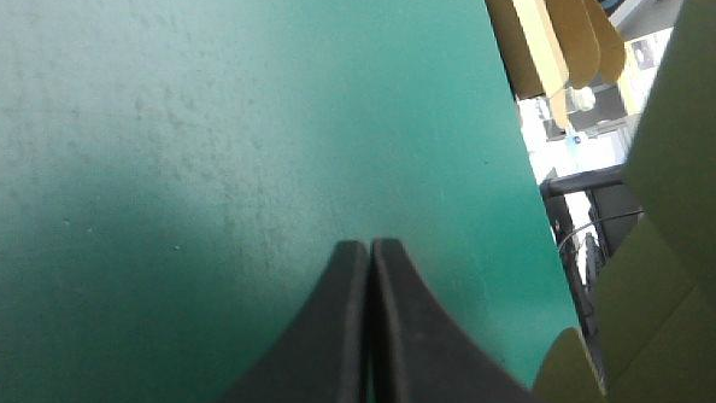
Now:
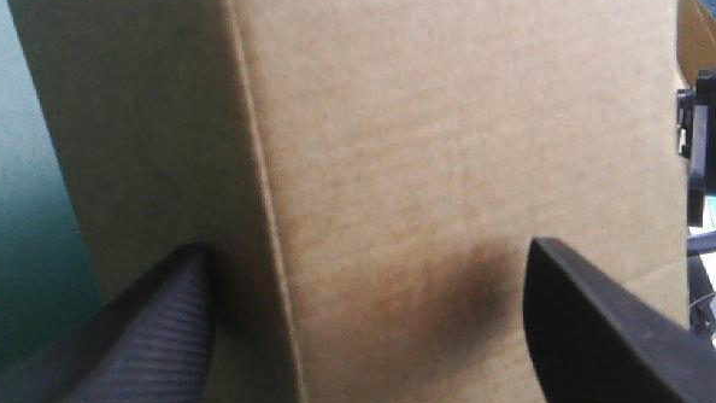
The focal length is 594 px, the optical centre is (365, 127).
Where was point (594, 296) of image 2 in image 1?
on the gripper
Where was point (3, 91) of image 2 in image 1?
[77, 87]
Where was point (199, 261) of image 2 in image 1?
on the gripper
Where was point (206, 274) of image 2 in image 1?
on the gripper
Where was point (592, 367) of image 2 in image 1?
on the gripper
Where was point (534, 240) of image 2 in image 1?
on the gripper
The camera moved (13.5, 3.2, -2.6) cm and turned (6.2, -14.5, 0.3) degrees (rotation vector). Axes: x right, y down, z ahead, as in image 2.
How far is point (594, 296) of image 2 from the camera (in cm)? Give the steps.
Match in image 1: it moves with the camera, so can't triangulate
Depth by eye ≈ 9.2 cm
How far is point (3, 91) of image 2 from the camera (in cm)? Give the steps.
Match in image 1: (77, 87)
Lens distortion: small
Corrected for the turn = (77, 87) rotated by (-6.2, 14.5, -0.3) degrees = (246, 153)
Shift in x = 246 - 3 = 243 px
Pixels from centre = 246 - 365 = -119 px
Depth = (focal length × move right - pixels from centre × move ahead) / shift = (594 × 13.5 - (-119) × (-2.6)) / 243 = (8019 - 309.4) / 243 = 7709.6 / 243 = 31.7 cm
